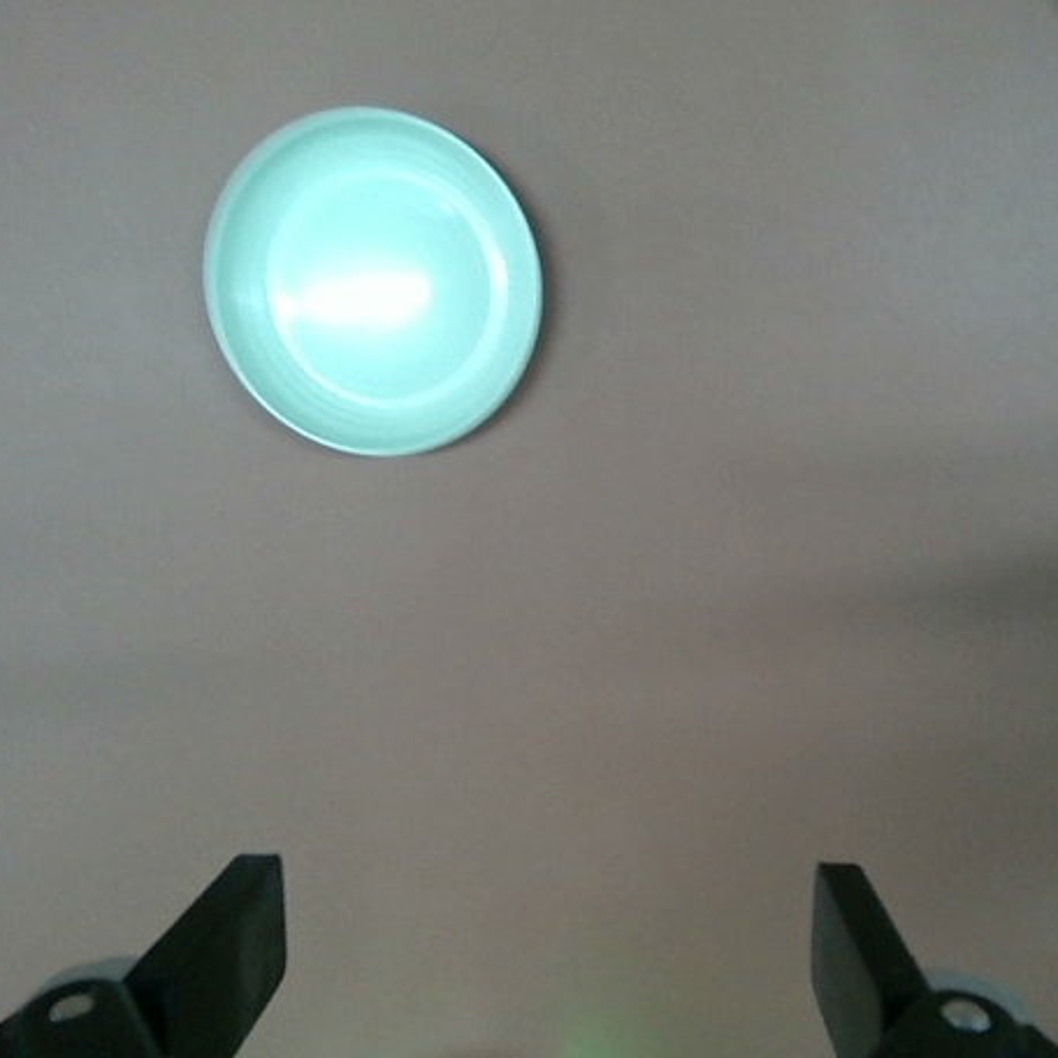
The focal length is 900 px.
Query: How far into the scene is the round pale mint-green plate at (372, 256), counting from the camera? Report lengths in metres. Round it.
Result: Roughly 0.55 metres from the viewpoint.
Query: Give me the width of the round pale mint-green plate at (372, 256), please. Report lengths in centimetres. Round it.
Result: Something like 20 centimetres.
